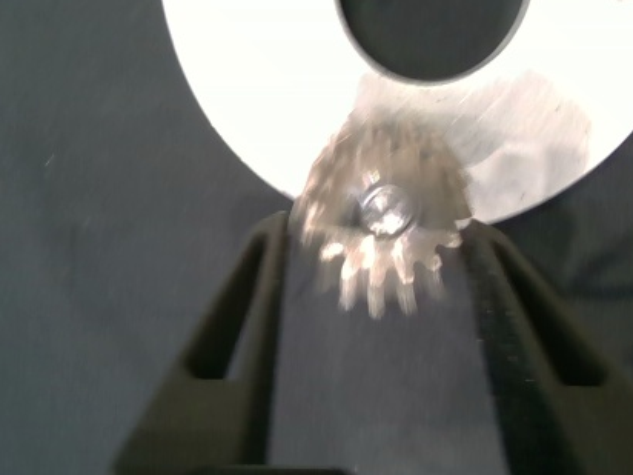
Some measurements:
Out of the point at (100, 452) and the point at (375, 239), which is closer in?
(A) the point at (100, 452)
(B) the point at (375, 239)
=> (B) the point at (375, 239)
Out of the point at (335, 217) and the point at (546, 171), which is closer in?
(A) the point at (335, 217)
(B) the point at (546, 171)
=> (A) the point at (335, 217)
Out of the point at (481, 298) and the point at (335, 176), which is closer in?
(A) the point at (335, 176)
(B) the point at (481, 298)
=> (B) the point at (481, 298)
distance from the point at (335, 176) to the point at (546, 171)?
(A) 67mm
(B) 44mm
=> (A) 67mm
